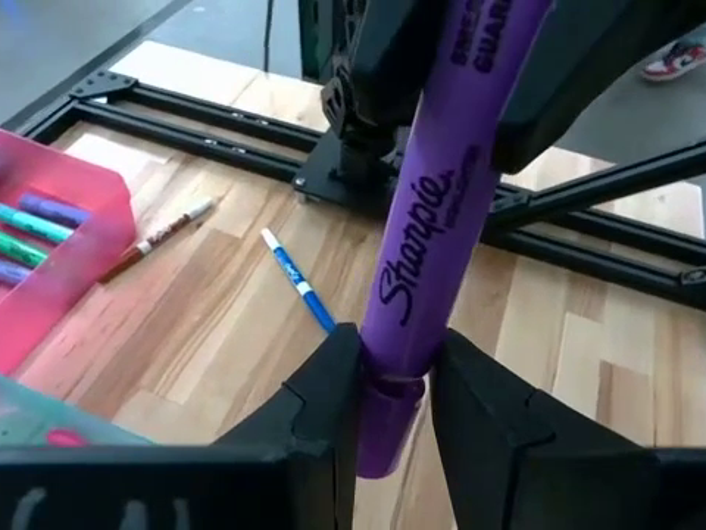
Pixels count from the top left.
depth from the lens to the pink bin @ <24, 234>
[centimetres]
Around 46.5 cm.
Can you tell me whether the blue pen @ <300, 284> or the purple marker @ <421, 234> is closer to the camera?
The purple marker.
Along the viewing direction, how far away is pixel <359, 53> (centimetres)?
Around 7.3 cm.
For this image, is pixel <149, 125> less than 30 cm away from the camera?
No.
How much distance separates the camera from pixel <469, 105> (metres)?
Around 0.073 m.
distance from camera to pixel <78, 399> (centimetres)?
Around 37.3 cm.
